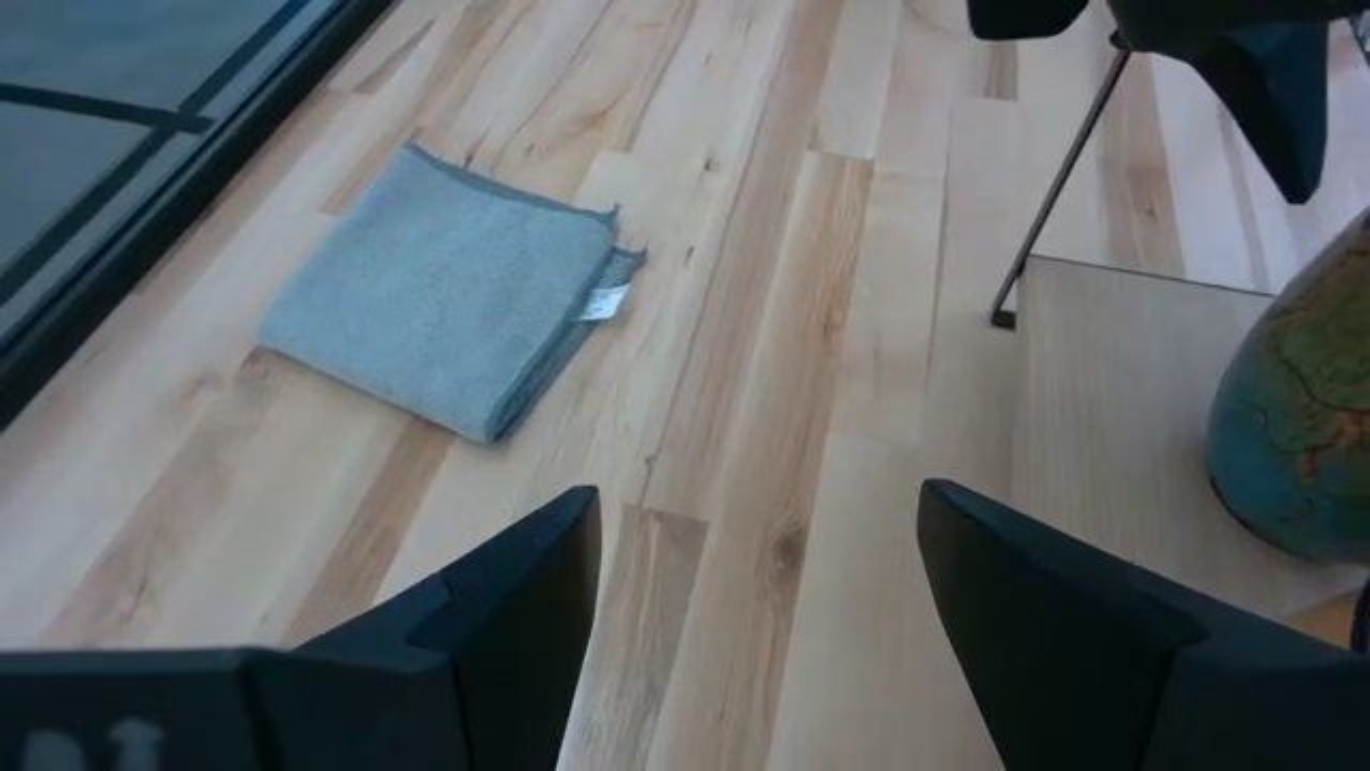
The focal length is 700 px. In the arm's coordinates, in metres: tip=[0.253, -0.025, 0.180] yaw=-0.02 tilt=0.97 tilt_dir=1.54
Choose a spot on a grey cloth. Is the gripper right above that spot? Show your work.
Grey cloth: pixel (431, 307)
Going straight down, the gripper lands at: (714, 735)
Gap right in the picture ≈ -0.147 m
Gap up in the picture ≈ 0.203 m
Picture right, in the arm's axes = (cos(yaw), sin(yaw)) = (cos(-0.02), sin(-0.02)) = (1.000, -0.020)
Picture up, in the arm's axes = (-sin(yaw), cos(yaw)) = (0.020, 1.000)
Move = gap right * picture right + gap up * picture up = -0.147 * (1.000, -0.020) + 0.203 * (0.020, 1.000) = (-0.143, 0.206) m
New position = tip + move = (0.253, -0.025) + (-0.143, 0.206) = (0.110, 0.181) m
Length of the move = sqrt((-0.143)^2 + 0.206^2) = 0.251 m
Lined up (within 0.02 m)? 0.251 >= 0.02, so no
